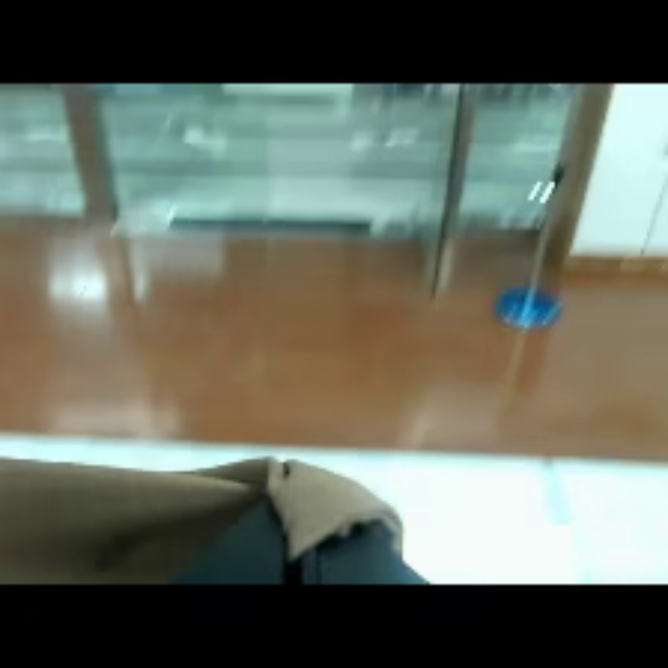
I'd like to know the distance between the spot at pixel (73, 177) and the spot at pixel (135, 219). Give it in metres.
~0.15 m.

I'd like to know the distance between the spot at pixel (293, 210) and the spot at pixel (87, 454). Give it in metres.
~0.73 m.

I'd like to know the distance between the spot at pixel (171, 442) and the spot at pixel (499, 260). Give it in metres.
~0.78 m.

How far back from the lens is the spot at pixel (73, 177) in metres?
~1.45 m.

Distance of the spot at pixel (499, 260) from the lens in metres?
~1.37 m.

The spot at pixel (171, 442) — depth in metres?
~0.98 m.

At what distance from the camera does the spot at pixel (87, 454) appear in metres?
~0.96 m.

Say the depth of the spot at pixel (293, 210). Give it in metres.
~1.45 m.

